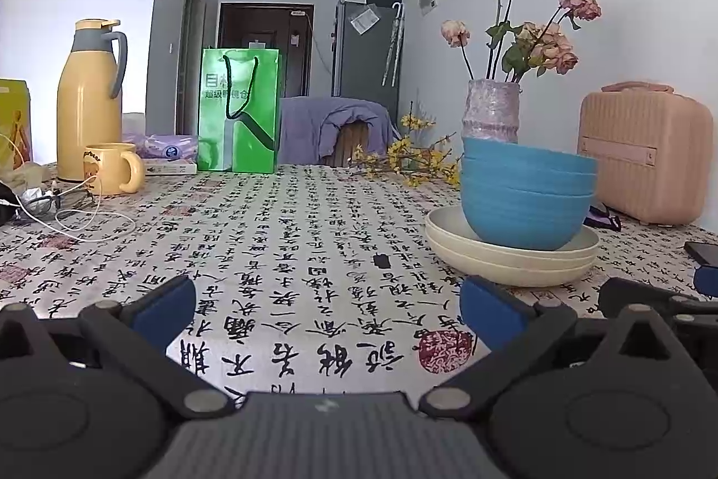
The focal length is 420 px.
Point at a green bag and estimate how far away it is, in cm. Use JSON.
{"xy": [239, 108], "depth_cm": 85.8}
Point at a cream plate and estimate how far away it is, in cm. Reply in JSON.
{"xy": [538, 277], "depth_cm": 32.5}
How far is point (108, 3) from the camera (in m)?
2.647
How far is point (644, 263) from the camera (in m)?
0.395
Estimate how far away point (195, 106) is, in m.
4.284
